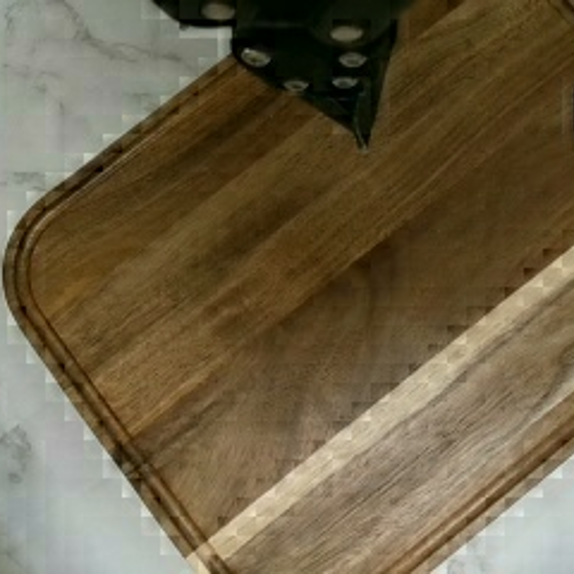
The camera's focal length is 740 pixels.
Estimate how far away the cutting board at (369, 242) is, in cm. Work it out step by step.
Actual span ≈ 31.4 cm
Opposite edges: (231, 60), (546, 473)
Span in the image = √((546 − 231)² + (473 − 60)²) = 519 px
Distance from the camera = focal length × actual span ÷ span in the image = 740 × 31.4 ÷ 519 = 44.8 cm
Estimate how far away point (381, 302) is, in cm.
43.7
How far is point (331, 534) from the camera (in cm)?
41.7
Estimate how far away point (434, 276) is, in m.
0.438
